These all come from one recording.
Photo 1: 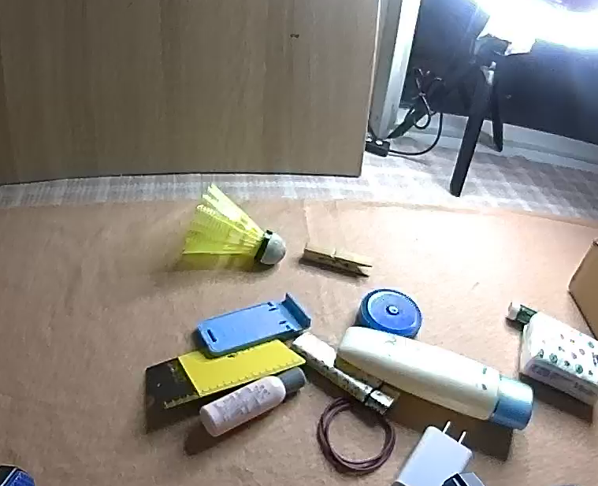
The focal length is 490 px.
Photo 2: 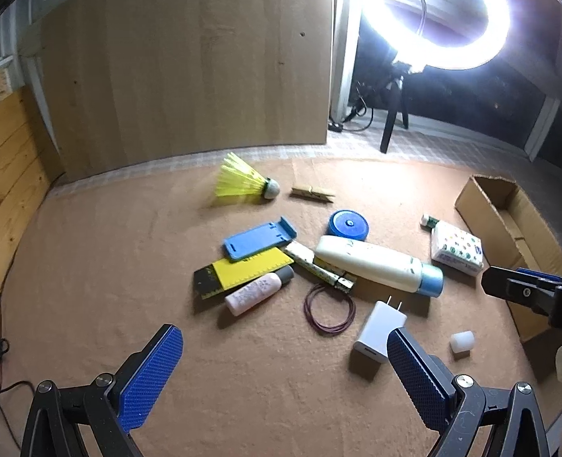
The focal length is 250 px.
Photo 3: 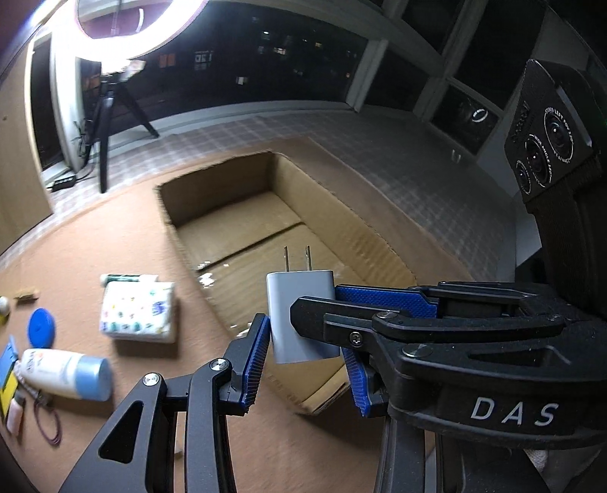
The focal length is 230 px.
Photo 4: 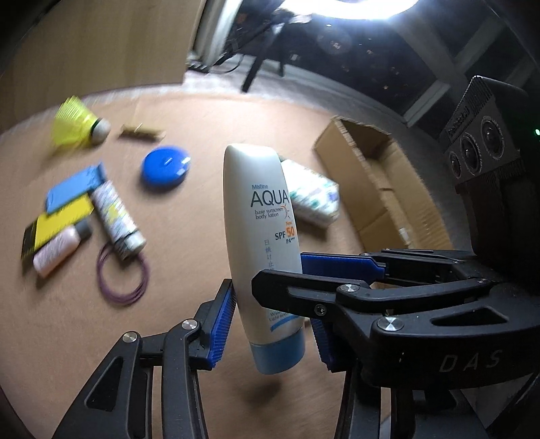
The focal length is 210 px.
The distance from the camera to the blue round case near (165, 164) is 7 inches.
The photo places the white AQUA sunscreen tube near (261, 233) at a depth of 4 inches.
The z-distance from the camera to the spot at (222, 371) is 5 inches.
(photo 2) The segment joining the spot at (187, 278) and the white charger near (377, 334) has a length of 8 inches.
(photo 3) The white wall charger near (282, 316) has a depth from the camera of 4 inches.
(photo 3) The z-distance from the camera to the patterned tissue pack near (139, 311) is 6 inches.
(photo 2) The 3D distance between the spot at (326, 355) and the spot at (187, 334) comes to 5 inches.
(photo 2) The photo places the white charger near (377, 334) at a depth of 8 inches.
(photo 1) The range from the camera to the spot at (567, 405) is 13 inches.
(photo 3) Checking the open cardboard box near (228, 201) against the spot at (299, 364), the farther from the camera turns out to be the open cardboard box near (228, 201).
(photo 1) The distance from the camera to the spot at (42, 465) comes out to 10 inches.
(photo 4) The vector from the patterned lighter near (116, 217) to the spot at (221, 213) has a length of 4 inches.
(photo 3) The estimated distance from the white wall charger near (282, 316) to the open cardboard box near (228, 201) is 9 inches.
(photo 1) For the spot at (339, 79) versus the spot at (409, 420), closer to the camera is the spot at (409, 420).
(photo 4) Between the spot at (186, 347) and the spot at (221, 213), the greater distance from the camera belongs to the spot at (221, 213).
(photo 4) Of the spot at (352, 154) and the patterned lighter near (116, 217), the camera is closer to the patterned lighter near (116, 217).
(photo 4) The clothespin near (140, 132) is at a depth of 8 inches.
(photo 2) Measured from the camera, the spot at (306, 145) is 17 inches away.
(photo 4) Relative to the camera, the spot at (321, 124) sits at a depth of 14 inches.
